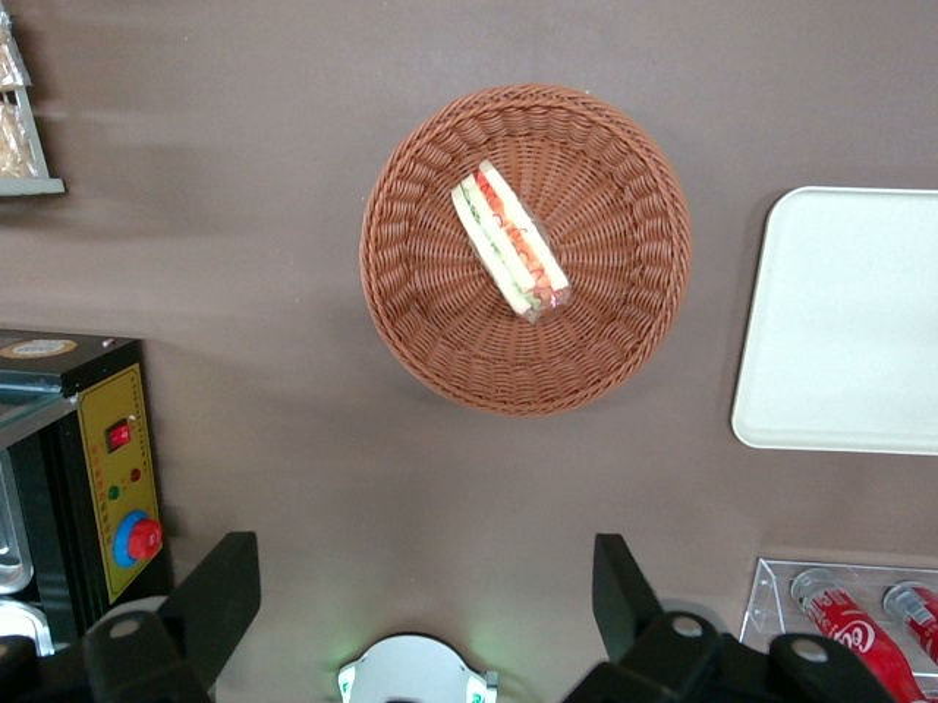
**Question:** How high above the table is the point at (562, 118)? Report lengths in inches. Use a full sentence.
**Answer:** Relative to the table, the height of the point at (562, 118) is 1.7 inches.

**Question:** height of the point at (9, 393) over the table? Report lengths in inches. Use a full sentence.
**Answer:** The point at (9, 393) is 5.0 inches above the table.

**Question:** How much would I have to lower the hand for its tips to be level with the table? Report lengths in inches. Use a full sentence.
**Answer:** The fingertips are 16.7 inches off the table.

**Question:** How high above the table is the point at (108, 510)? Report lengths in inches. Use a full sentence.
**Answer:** Relative to the table, the height of the point at (108, 510) is 3.8 inches.

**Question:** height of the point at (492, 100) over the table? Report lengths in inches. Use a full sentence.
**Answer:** Relative to the table, the height of the point at (492, 100) is 2.2 inches.

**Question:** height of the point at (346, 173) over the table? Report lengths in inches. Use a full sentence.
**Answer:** Measured up from the table, the point at (346, 173) is at 0.0 inches.

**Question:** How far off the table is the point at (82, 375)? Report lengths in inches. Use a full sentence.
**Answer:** Relative to the table, the height of the point at (82, 375) is 3.7 inches.

